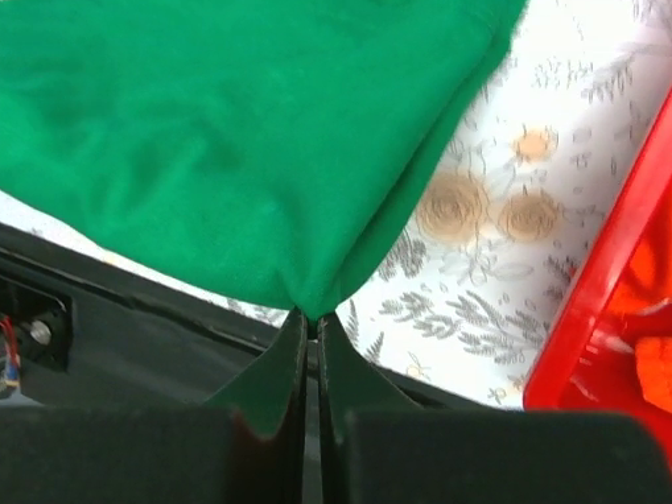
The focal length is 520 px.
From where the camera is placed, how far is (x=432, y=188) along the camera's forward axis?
11.49 inches

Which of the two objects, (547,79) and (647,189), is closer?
(647,189)

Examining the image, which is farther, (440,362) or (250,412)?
(440,362)

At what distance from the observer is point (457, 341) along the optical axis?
30.8cm

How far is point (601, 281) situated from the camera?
0.200m

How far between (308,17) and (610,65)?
0.502 ft

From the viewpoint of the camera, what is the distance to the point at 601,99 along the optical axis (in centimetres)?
25.5

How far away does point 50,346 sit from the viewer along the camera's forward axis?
0.420 metres

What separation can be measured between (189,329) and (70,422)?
357 mm

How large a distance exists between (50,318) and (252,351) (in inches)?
7.19

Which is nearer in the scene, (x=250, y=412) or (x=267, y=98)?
(x=250, y=412)

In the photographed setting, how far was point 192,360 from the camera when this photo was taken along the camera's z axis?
38.0 cm

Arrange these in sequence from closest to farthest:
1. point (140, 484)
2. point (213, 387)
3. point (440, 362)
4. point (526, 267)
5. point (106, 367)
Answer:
point (140, 484) → point (526, 267) → point (440, 362) → point (213, 387) → point (106, 367)

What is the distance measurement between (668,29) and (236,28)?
21.4 cm

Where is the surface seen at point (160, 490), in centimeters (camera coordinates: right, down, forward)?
(-1.1, 1.4, 3.0)

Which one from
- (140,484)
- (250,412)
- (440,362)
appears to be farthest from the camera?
(440,362)

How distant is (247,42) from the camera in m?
0.285

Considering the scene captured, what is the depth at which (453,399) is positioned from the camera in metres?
0.318

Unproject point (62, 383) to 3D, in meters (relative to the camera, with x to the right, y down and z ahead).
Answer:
(-0.234, 0.113, 0.433)

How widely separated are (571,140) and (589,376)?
0.118 m

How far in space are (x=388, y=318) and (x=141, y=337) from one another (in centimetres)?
19.7

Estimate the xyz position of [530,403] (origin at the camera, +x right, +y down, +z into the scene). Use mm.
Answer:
(82, 64, 222)

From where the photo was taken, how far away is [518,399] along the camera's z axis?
304 millimetres
